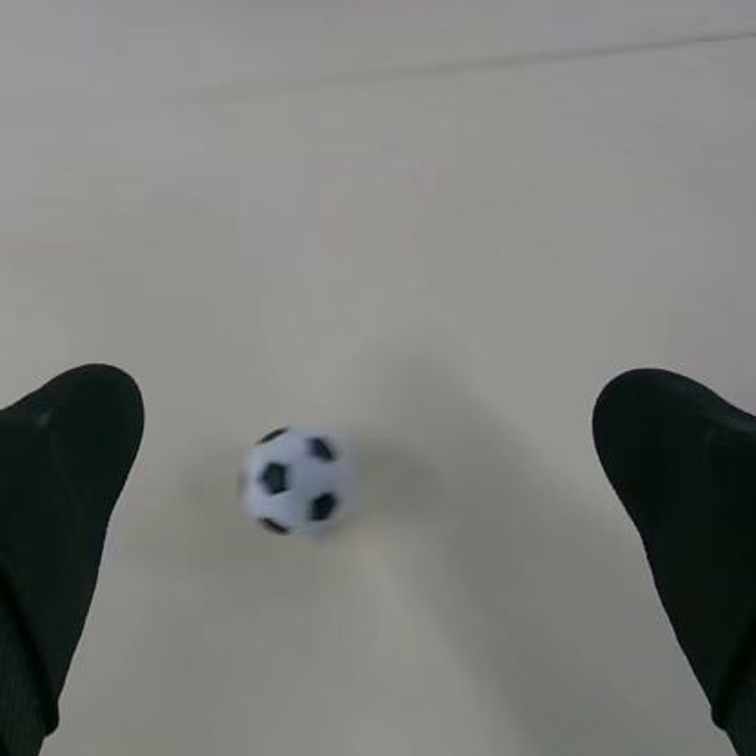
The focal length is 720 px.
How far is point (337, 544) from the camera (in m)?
0.137
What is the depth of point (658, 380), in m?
0.091
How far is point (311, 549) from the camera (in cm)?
13.6
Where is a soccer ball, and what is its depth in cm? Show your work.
Position in the image: (297, 471)
Edge pixels: (240, 481), (349, 481)
Apparent size = 349 - 240 = 109 px
Real size ≈ 2.2 cm
Distance from the camera = focal length · real size / apparent size = 720 · 2.2 / 109 = 14.5 cm
